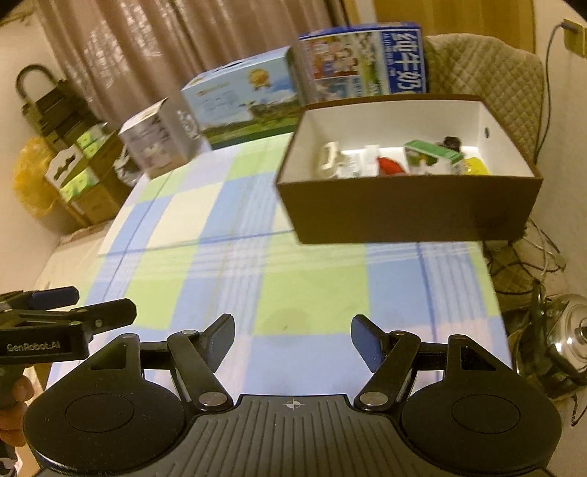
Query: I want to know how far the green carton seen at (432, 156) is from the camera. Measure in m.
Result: Roughly 0.353 m from the viewpoint.
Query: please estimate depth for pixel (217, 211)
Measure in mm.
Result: Pixel (217, 211) sits about 531 mm away.
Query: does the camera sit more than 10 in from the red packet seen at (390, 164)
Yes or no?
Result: Yes.
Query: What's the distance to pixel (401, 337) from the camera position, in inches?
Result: Roughly 3.5 in from the viewpoint.
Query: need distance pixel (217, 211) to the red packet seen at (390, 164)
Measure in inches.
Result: About 13.3 in.
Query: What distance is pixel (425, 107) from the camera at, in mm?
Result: 406 mm.
